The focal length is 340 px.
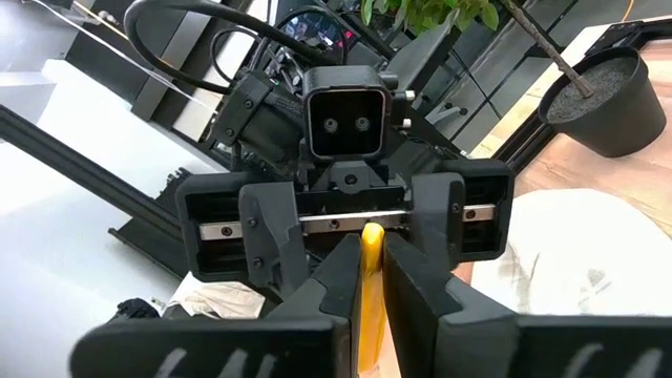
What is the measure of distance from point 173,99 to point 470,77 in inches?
108.36

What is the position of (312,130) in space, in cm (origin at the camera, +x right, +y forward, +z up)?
(-1.7, 19.8, 3.4)

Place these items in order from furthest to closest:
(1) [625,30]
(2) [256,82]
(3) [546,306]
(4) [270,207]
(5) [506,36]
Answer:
(5) [506,36]
(1) [625,30]
(3) [546,306]
(2) [256,82]
(4) [270,207]

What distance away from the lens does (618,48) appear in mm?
425

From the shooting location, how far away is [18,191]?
2.504 metres

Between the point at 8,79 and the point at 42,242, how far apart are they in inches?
48.05

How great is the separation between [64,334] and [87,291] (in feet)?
1.035

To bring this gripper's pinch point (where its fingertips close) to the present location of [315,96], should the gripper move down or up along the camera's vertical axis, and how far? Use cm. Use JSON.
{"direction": "up", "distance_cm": 6.9}

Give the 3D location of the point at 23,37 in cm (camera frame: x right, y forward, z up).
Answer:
(-232.7, 247.4, 111.2)

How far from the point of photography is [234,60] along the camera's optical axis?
10.341 ft

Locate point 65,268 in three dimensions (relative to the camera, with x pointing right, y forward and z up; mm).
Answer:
(-1968, 2402, -563)

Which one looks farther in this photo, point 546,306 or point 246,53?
point 246,53

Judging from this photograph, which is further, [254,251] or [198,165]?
[198,165]

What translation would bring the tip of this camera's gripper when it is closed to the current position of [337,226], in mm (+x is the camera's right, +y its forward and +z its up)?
(-13, 82, -2)

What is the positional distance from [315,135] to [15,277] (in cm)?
306.1

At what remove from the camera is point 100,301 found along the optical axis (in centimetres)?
241.7

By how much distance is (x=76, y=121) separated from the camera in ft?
9.306

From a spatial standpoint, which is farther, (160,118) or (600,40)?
(160,118)

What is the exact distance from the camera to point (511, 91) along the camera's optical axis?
7.904 feet

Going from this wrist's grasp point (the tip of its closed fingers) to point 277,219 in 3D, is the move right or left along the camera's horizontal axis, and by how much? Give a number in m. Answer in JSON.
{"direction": "left", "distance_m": 0.041}

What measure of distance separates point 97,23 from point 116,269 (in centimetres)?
200.6

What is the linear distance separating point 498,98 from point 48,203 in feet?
11.480

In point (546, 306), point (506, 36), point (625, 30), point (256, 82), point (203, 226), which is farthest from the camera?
point (506, 36)

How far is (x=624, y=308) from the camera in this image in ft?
1.008

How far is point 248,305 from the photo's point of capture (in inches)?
70.14

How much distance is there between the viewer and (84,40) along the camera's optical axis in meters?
2.847

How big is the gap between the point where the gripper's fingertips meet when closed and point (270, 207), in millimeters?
73
